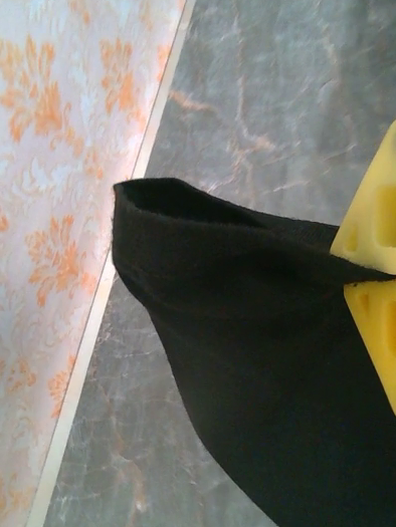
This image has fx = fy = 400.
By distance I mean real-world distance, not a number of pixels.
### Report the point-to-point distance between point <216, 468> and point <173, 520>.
approx 3.6 cm

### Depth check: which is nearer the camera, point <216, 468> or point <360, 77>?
Pretty sure it's point <216, 468>.

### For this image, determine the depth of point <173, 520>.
It's about 20.7 cm away.

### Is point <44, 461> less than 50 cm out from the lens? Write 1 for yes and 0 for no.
1

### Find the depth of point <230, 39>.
It's 33.3 cm away.

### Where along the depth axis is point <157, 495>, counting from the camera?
Somewhere near 21.3 cm.

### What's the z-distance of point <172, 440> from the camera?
About 22.3 cm from the camera.

